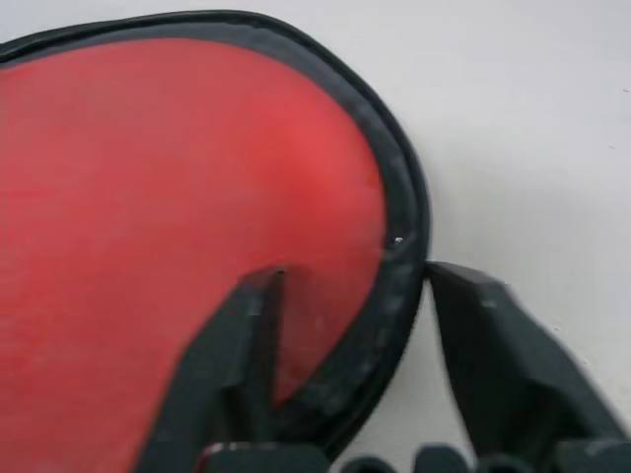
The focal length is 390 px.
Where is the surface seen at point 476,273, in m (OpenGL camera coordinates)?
(0.035, -0.008, -0.083)

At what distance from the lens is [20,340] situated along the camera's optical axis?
8.2 centimetres

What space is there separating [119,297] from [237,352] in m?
0.04

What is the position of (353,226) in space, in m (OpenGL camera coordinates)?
(0.011, 0.002, -0.103)

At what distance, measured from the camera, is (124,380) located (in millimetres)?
79

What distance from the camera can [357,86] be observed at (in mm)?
127

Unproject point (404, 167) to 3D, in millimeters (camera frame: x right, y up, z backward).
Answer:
(27, 20, -111)

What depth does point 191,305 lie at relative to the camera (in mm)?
87

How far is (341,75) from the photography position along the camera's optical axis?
0.13 meters

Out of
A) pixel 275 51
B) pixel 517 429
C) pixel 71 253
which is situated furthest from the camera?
pixel 275 51

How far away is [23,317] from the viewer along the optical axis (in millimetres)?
84

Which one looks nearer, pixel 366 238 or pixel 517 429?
pixel 517 429

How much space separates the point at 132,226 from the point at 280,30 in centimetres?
9.4

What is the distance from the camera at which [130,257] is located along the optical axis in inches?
3.59

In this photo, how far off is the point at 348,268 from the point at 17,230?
0.272ft

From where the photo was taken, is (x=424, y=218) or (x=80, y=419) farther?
(x=424, y=218)

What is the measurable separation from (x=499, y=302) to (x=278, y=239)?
0.05m

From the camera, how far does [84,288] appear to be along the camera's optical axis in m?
0.09

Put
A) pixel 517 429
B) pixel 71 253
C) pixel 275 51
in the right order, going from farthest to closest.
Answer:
pixel 275 51 → pixel 71 253 → pixel 517 429

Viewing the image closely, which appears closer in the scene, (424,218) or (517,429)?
(517,429)

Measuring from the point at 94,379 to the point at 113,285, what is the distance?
2.0cm

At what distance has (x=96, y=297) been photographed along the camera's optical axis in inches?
3.40

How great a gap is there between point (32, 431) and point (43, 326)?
0.81 inches
